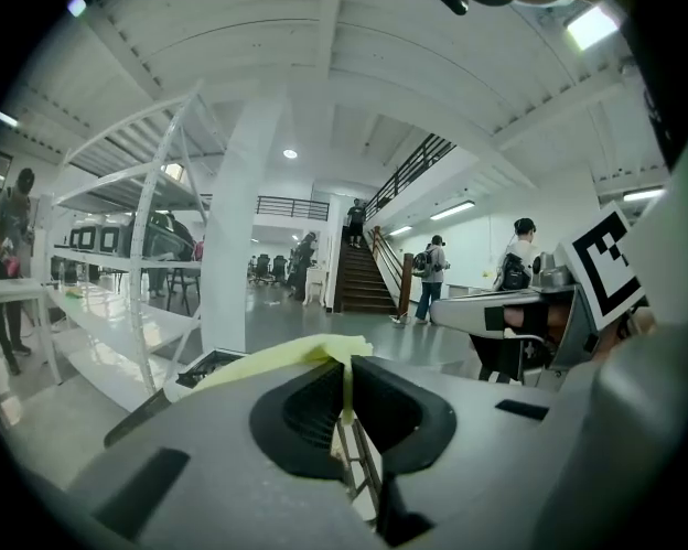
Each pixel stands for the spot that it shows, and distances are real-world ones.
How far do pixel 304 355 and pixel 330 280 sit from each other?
9.800 feet

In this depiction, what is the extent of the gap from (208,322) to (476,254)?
399.0cm

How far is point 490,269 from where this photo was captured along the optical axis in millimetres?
2438

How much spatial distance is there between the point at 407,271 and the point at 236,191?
120.03 inches

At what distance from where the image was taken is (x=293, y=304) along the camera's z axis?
10.708 feet

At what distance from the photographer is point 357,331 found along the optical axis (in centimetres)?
232.7

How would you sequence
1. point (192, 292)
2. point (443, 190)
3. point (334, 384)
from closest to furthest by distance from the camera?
point (334, 384)
point (192, 292)
point (443, 190)

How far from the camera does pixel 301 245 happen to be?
3742mm

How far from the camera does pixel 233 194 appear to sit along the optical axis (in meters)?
0.861

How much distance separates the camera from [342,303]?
308.1cm

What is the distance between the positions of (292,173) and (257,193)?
5.976 meters

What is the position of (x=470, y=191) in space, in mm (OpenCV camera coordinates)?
(2434, -1616, 2540)

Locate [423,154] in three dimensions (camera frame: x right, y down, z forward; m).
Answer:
(1.692, -2.548, 2.856)

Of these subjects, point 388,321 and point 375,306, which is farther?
point 375,306

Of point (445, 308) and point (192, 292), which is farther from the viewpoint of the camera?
point (192, 292)

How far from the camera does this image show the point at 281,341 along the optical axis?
183.3 centimetres

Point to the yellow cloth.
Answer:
[286,357]

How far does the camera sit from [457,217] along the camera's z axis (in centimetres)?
325.5
